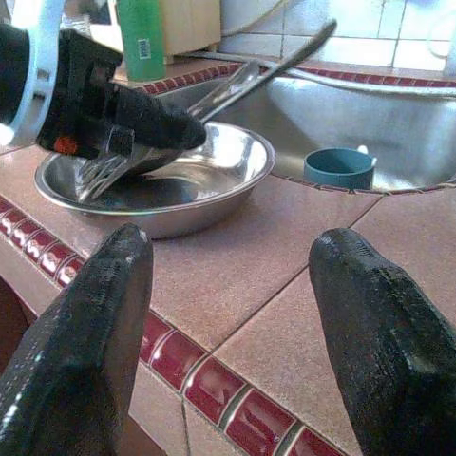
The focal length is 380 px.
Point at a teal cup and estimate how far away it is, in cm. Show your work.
Pixel: (339, 166)
Edge pixels: (305, 161), (373, 172)
Apparent span = √((373 - 305)² + (172 - 161)²) = 69 px
Real span ≈ 8.1 cm
Depth = focal length × real span / apparent span = 380 × 8.1 / 69 = 44.6 cm
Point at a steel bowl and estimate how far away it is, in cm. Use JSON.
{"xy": [174, 190], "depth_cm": 27.1}
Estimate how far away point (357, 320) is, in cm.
7.3
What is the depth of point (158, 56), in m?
0.566
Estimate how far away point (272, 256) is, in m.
0.198
